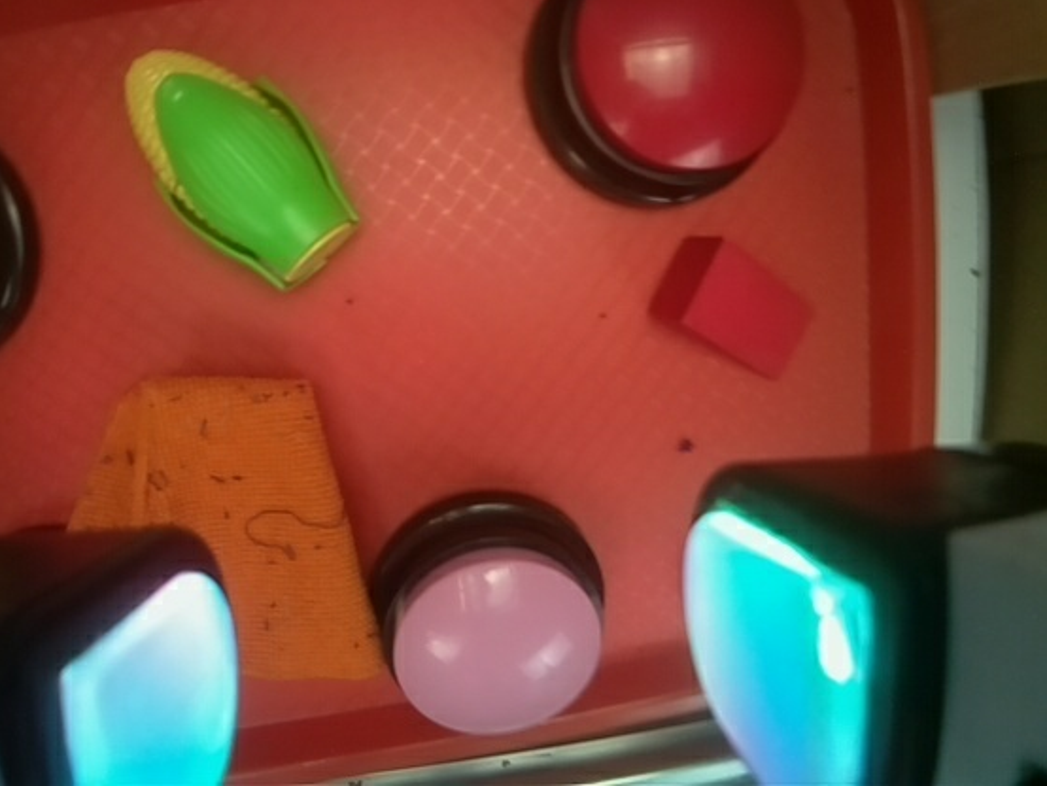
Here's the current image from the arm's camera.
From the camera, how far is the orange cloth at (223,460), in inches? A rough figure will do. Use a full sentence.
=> In this image, the depth of the orange cloth at (223,460) is roughly 7 in.
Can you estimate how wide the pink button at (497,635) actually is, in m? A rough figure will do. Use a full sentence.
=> From the image, the width of the pink button at (497,635) is estimated at 0.07 m.
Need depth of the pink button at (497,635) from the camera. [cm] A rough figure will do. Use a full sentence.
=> The pink button at (497,635) sits 20 cm from the camera.
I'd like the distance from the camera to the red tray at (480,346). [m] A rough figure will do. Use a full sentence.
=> The range from the camera to the red tray at (480,346) is 0.21 m.
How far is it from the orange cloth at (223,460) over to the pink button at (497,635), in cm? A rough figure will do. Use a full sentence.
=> The 3D distance between the orange cloth at (223,460) and the pink button at (497,635) comes to 10 cm.
